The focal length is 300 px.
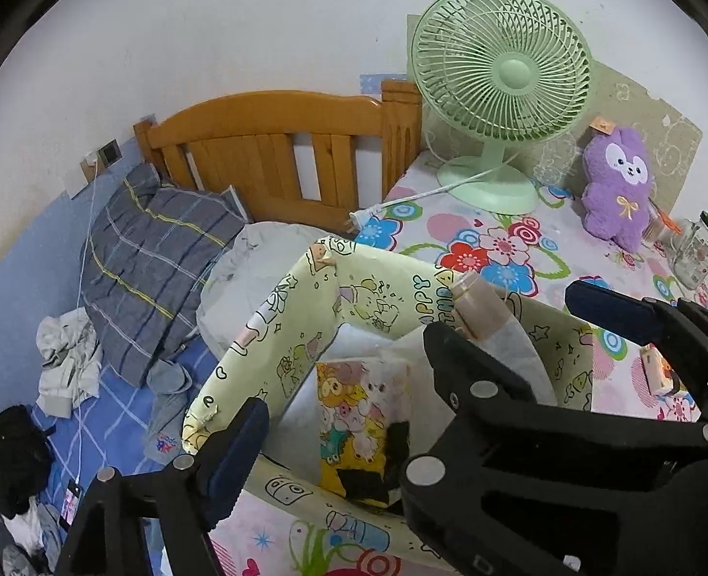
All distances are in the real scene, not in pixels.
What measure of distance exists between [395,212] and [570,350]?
0.964 ft

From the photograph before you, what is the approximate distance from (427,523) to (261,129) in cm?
76.5

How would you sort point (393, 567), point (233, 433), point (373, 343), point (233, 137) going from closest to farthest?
point (233, 433)
point (393, 567)
point (373, 343)
point (233, 137)

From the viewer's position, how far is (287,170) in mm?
703

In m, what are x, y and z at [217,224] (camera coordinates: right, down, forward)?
(-0.354, -0.171, 0.708)

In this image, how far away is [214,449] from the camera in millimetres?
74

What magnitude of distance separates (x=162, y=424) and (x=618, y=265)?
882 millimetres

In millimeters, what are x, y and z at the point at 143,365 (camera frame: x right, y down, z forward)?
(-496, 164, 554)

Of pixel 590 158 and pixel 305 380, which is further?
pixel 590 158

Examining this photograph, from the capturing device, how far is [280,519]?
0.163m

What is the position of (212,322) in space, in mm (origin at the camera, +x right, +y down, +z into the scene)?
(-280, 62, 539)

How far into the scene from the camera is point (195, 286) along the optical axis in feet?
2.077

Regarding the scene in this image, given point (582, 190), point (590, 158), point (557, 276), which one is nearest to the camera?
point (557, 276)

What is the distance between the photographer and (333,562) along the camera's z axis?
0.140m

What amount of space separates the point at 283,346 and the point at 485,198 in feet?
1.185

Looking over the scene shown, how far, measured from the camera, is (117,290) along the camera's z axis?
1.977 ft

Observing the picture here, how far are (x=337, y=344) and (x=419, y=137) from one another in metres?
0.466

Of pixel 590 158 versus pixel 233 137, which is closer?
pixel 590 158

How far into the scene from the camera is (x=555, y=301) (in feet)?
0.921

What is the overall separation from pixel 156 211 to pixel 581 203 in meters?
1.036

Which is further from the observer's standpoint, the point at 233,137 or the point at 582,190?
the point at 233,137

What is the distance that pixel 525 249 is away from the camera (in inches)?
13.37

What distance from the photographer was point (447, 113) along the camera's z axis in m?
0.301
